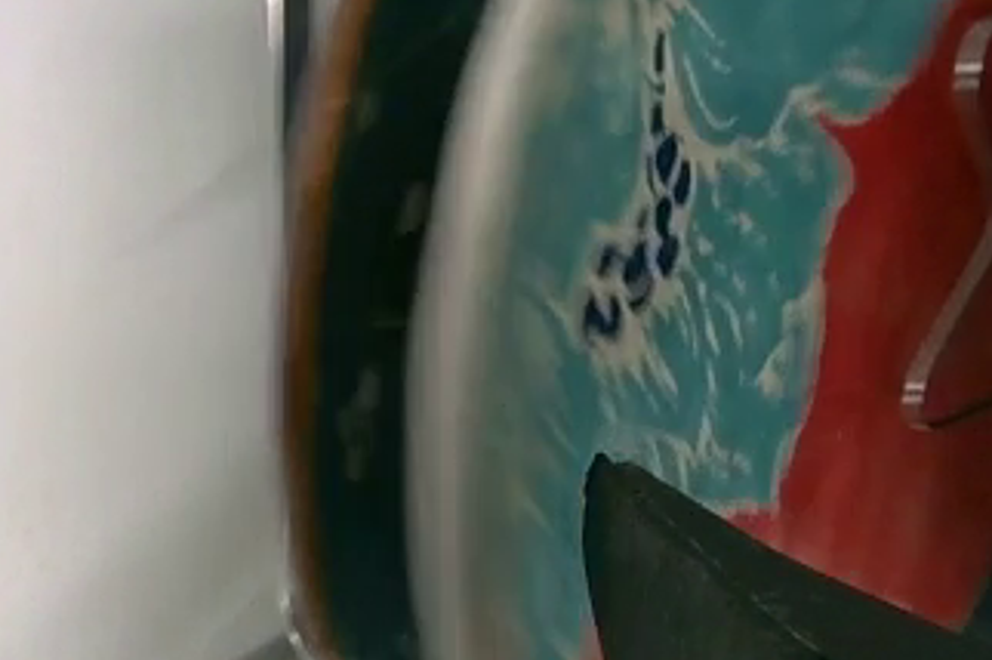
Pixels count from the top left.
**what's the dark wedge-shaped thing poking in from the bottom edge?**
It looks like one of the gripper's fingers.

**To get my fingers lined up with the teal plate near (386, 208), which way and how far do I move sideways, in cm? Positive means right.**
1.5

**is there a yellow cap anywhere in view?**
No, there's no yellow cap in view.

**How far from the tips of my gripper is the red plate near (771, 146), in cm?**
11.0

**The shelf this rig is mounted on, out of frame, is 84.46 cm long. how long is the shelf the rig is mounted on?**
84.46 cm

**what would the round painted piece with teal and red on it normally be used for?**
serving food or display

